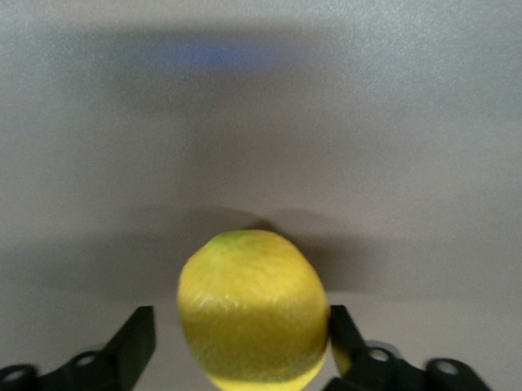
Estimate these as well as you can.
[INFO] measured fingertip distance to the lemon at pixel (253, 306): 0.05m
